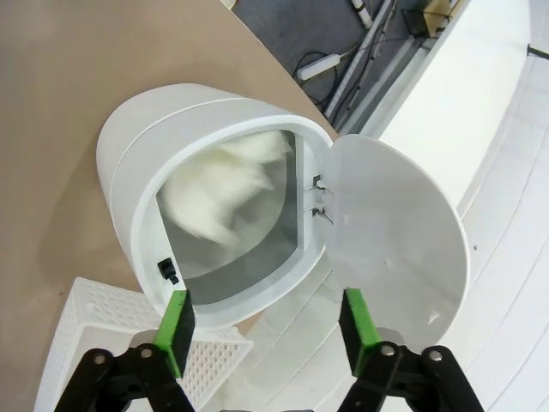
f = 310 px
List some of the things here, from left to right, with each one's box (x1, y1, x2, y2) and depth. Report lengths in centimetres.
1. white plastic basket: [34, 278, 253, 412]; 21.3 cm
2. white toy washing machine: [97, 84, 468, 340]; 14.8 cm
3. white power strip: [297, 53, 341, 81]; 141.8 cm

